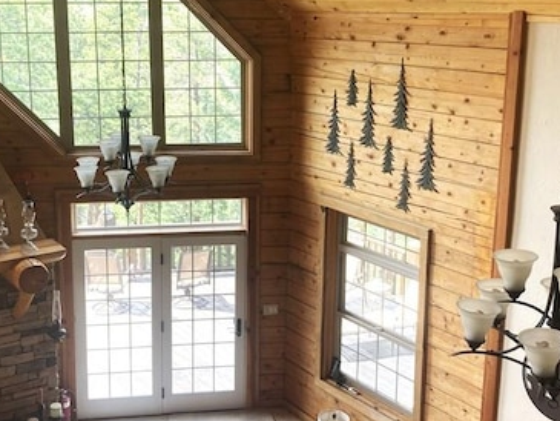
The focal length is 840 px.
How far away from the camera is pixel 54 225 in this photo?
6921 millimetres

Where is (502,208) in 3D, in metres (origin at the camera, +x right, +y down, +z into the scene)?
(1.38, -0.02, 5.33)

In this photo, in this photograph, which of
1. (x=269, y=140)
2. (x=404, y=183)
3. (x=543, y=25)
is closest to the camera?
(x=543, y=25)

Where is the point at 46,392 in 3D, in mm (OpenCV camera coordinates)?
(-1871, 1459, 6701)

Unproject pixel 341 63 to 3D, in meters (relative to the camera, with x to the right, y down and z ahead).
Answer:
(0.47, -1.13, 6.52)

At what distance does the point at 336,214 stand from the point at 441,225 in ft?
3.99

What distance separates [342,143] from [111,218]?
6.97 feet

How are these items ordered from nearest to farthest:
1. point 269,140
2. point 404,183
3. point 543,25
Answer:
1. point 543,25
2. point 404,183
3. point 269,140

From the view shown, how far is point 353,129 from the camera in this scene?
21.4 ft

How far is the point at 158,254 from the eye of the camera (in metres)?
7.30

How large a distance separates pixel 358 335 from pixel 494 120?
2.43m

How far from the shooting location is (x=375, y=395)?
692cm

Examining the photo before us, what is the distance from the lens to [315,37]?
6752 millimetres

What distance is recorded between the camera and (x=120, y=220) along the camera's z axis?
23.8ft

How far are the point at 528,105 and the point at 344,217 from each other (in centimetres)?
214

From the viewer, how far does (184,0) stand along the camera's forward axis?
6846 millimetres

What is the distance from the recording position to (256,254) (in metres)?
7.40

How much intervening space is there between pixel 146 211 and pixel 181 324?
109 cm

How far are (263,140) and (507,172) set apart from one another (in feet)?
8.13

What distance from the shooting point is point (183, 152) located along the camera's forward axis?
23.3 feet

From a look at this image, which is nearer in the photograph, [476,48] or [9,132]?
[476,48]

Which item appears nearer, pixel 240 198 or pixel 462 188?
pixel 462 188

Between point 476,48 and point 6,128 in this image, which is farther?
point 6,128
